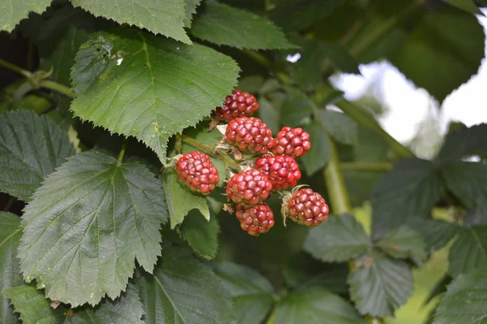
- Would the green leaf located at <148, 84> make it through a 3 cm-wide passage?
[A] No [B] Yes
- [A] No
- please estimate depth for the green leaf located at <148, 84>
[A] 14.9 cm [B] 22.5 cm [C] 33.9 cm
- [C] 33.9 cm
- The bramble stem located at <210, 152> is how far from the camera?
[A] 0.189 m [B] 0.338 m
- [B] 0.338 m
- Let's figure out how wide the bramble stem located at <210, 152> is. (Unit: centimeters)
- 0.3 cm
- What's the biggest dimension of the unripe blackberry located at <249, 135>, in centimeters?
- 1.9 cm
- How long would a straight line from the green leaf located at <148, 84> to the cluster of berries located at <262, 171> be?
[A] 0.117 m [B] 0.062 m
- [B] 0.062 m
